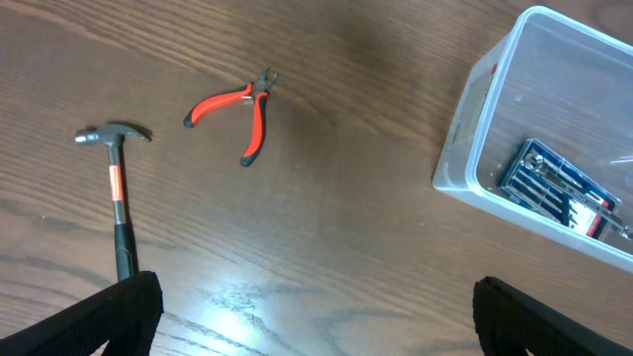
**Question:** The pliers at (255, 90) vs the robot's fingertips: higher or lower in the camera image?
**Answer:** Higher.

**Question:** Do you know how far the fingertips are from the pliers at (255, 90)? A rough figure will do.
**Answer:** 12 inches.

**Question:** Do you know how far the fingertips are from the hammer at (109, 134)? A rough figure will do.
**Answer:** 13 inches.

